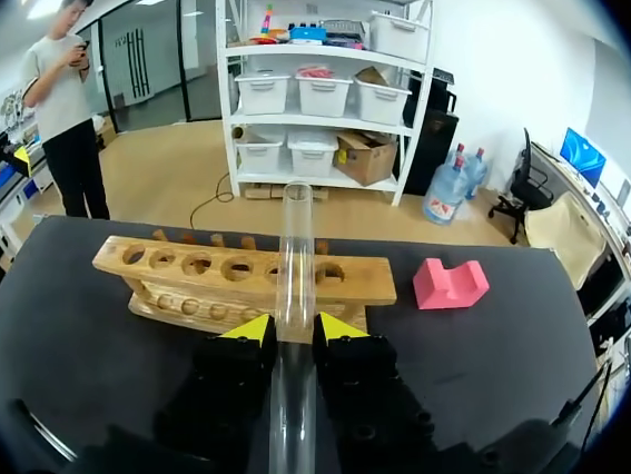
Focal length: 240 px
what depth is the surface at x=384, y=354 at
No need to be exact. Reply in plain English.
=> Roughly 3 inches from the viewpoint.
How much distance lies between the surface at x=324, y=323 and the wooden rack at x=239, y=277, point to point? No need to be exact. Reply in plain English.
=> Around 3 inches.
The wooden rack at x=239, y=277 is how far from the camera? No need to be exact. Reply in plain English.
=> Around 6 inches.
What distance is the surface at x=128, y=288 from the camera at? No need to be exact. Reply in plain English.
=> Depth: 8 inches.
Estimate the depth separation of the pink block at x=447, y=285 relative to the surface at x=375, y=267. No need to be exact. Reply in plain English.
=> About 2 inches.
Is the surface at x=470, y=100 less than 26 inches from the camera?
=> no
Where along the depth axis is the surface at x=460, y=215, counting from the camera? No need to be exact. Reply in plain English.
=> 64 inches from the camera.
